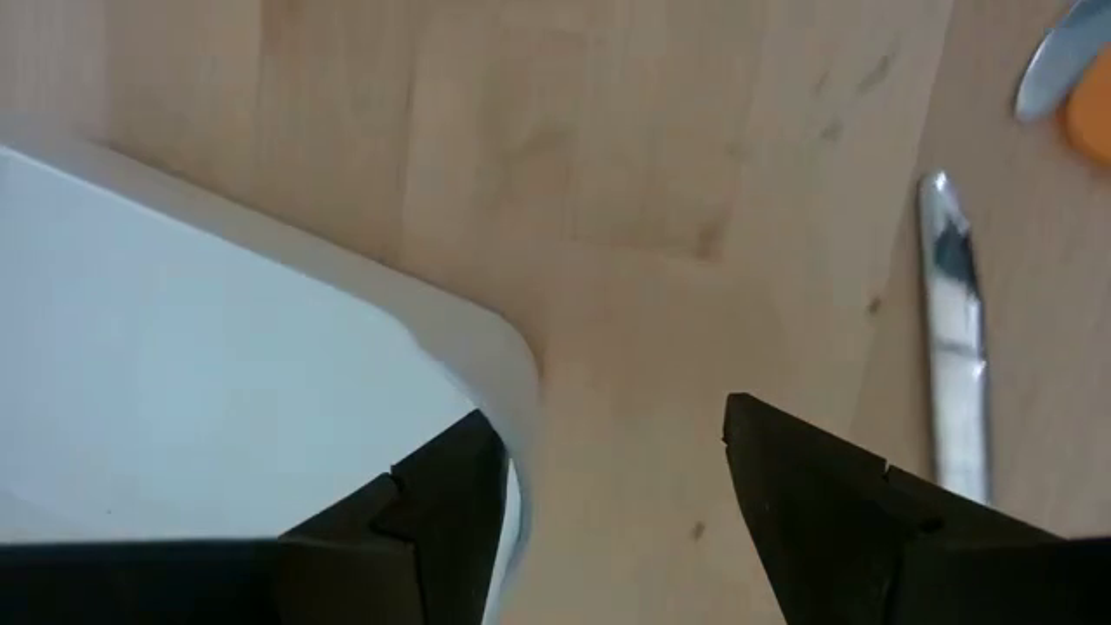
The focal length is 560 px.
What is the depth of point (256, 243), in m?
0.163
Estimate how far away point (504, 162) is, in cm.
16.1
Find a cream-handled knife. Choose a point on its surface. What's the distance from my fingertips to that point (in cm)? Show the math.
Where the fingertips would meet: pixel (612, 416), depth ≈ 11.0 cm
Cream-handled knife: pixel (955, 304), depth ≈ 15.3 cm
Forward = object depth - fingertip depth = 15.3 - 11.0 = 4.3 cm
Right of the fingertips ≈ 9.9 cm
Down from the fingertips ≈ -2.3 cm
Total distance = sqrt(forward^2 + right^2 + down^2) = sqrt(4.3^2 + 9.9^2 + (-2.3)^2) = 11.0 cm
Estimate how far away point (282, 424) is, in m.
0.176
